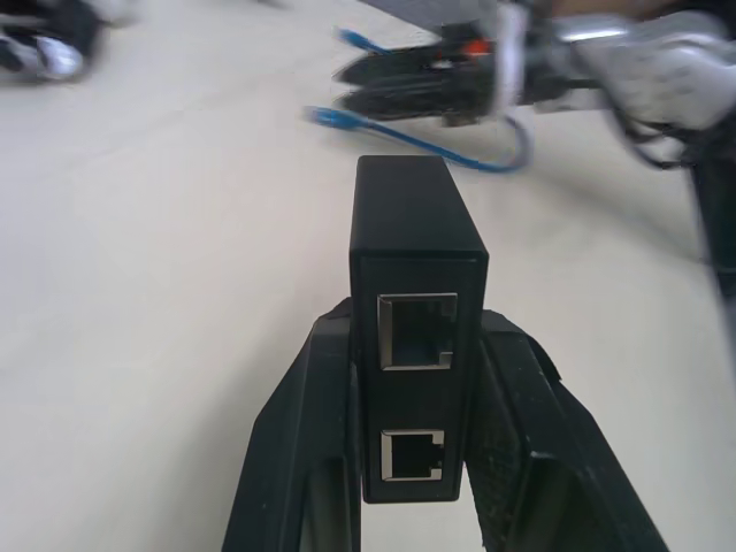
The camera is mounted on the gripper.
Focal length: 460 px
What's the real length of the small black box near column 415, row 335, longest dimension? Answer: It's about 7.3 centimeters long.
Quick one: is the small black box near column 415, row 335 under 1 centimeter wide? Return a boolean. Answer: False
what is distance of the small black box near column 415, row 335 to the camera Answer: Its depth is about 7.1 centimeters.
